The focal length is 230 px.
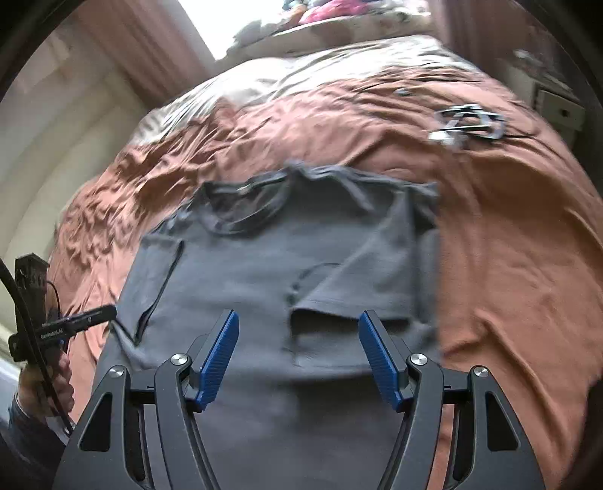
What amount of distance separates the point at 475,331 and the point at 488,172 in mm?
184

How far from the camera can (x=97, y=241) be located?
17.19 inches

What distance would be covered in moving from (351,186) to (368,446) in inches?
10.85

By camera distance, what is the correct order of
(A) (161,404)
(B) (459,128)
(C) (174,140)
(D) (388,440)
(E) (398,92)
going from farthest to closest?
(C) (174,140) > (E) (398,92) > (B) (459,128) > (D) (388,440) > (A) (161,404)

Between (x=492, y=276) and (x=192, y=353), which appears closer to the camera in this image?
(x=192, y=353)

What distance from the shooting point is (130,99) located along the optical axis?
39.32 inches

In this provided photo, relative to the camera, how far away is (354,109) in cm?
36.3

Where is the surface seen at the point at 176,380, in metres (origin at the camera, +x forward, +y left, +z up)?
(0.067, 0.043, -0.043)

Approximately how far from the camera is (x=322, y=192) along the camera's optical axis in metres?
0.269

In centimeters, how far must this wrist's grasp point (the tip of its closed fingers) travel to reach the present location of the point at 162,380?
8.1

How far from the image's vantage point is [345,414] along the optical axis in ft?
0.631

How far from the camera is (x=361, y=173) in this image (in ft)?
0.880

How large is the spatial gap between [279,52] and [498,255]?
1327 mm

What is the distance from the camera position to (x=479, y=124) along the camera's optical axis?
9.07 inches

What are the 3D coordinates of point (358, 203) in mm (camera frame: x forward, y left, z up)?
(250, -63, 57)

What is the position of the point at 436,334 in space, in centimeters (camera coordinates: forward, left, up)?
(18.1, -12.3, -7.1)

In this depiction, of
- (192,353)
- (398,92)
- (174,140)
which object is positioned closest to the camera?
(192,353)

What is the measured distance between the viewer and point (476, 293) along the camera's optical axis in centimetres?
17.6

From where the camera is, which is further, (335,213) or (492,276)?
(335,213)

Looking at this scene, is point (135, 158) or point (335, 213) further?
point (135, 158)

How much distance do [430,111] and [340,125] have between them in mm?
162

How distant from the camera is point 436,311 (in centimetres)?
18.9

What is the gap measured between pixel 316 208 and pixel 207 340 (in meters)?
0.213

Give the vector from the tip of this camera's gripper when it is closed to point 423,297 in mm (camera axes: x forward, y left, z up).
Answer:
(69, -113, -2)

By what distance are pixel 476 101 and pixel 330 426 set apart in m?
0.531

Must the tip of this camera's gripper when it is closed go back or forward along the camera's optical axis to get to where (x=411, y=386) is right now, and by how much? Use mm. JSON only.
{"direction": "back", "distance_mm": 60}

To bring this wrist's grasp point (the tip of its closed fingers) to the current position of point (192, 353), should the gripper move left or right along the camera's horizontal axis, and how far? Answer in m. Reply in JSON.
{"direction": "left", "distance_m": 0.044}
